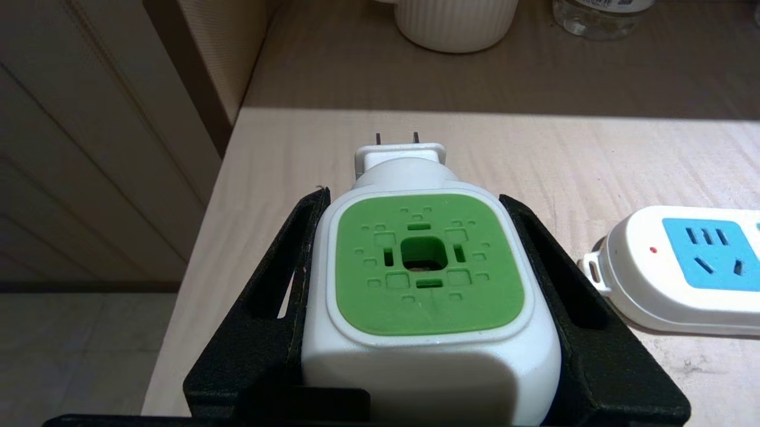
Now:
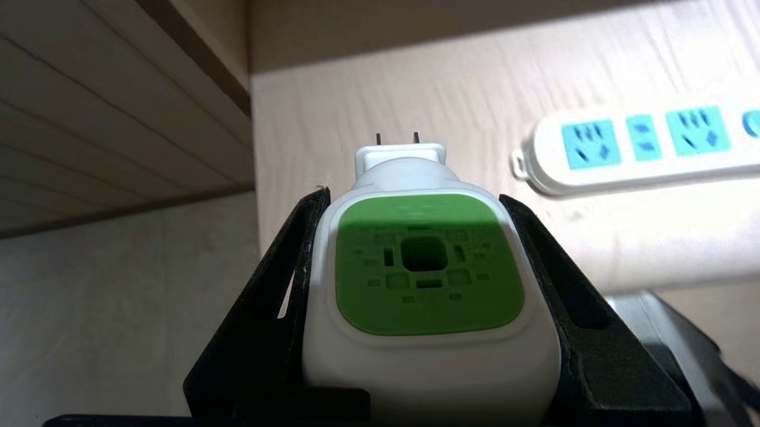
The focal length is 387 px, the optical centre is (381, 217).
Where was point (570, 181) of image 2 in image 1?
[690, 301]
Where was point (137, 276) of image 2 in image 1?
[39, 369]
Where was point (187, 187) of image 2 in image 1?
[144, 272]
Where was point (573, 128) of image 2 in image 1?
[684, 227]
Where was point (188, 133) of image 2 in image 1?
[163, 206]
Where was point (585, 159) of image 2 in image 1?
[711, 272]
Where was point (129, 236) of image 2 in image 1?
[55, 317]
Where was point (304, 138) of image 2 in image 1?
[285, 186]
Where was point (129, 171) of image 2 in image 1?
[83, 237]
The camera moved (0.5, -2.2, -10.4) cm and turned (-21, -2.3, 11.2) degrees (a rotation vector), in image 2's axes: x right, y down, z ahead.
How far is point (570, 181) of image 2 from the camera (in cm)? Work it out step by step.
In image 1: (690, 301)
Lens distortion: small
With the camera's turn undone = (690, 301) rotated by (21, 2.3, -11.2) degrees = (719, 92)
Shift in x = 719 − 570 = 149 px
Pixels from centre = 719 − 381 = 338 px
Depth = (focal length × move right − pixels from centre × move ahead) ÷ shift = (387 × 0.5 − 338 × (-10.4)) ÷ 149 = (193.5 − (-3515.2)) ÷ 149 = 3708.7 ÷ 149 = 24.9 cm
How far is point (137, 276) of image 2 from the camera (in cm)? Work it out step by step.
In image 1: (39, 369)
Lens distortion: small
With the camera's turn undone = (39, 369) rotated by (21, 2.3, -11.2) degrees = (114, 272)
Shift in x = 114 − 137 = -23 px
Pixels from centre = 114 − 381 = -267 px
Depth = (focal length × move right − pixels from centre × move ahead) ÷ shift = (387 × 0.5 − (-267) × (-10.4)) ÷ (-23) = (193.5 − 2776.8) ÷ (-23) = -2583.3 ÷ (-23) = 112.3 cm
